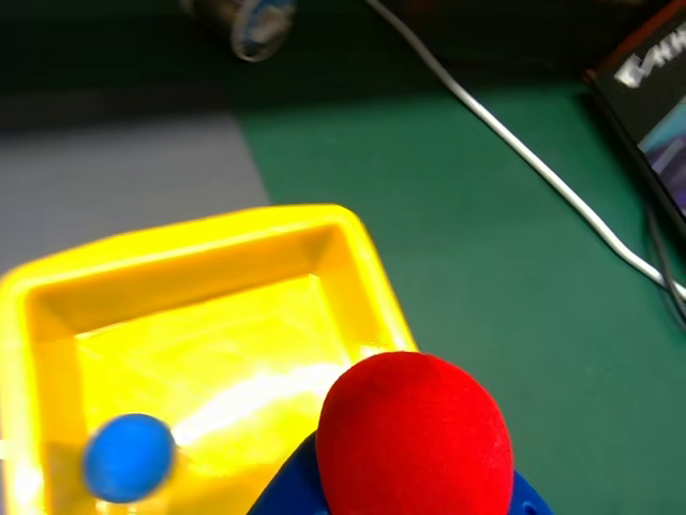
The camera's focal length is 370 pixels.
| camera range to pixel 551,138 | 13.4 in |
| depth reading for pixel 262,447 | 6.9 in |
| nearest pick (pixel 538,410, pixel 109,28) | pixel 538,410 |
| measured distance pixel 109,28 to pixel 551,138 | 14.5 in |
| sensor-to-pixel 347,134 distance | 11.0 in |
